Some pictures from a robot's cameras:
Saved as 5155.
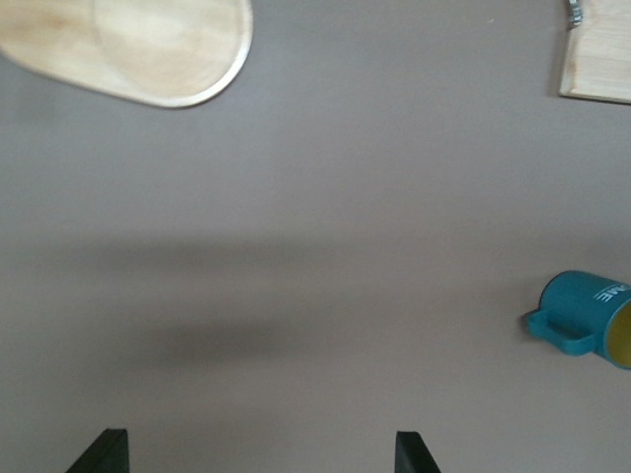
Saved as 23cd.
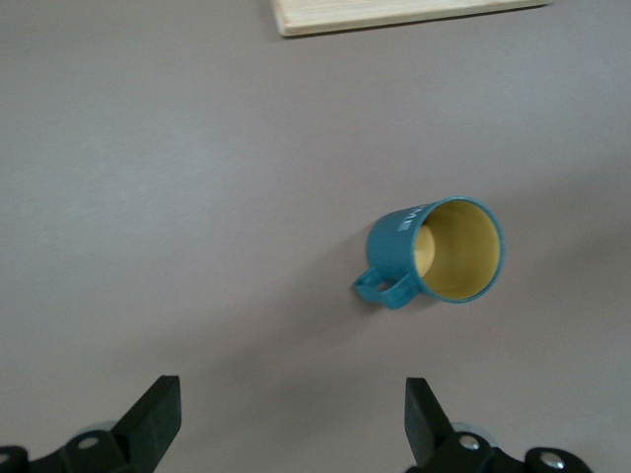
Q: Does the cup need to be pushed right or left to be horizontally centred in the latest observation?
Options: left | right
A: left
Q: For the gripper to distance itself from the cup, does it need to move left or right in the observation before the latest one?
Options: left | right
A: left
